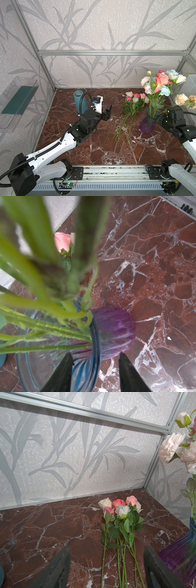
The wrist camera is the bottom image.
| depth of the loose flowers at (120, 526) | 18.5 in |
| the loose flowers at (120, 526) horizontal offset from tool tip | 2.5 in to the right |
